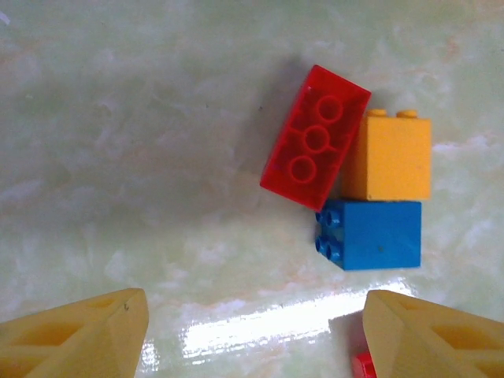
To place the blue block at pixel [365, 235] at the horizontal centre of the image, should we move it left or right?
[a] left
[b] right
a
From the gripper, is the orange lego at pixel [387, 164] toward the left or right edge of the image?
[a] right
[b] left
a
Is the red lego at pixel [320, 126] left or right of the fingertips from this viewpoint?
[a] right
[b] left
a
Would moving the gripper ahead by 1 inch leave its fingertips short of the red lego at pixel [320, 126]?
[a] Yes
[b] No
a
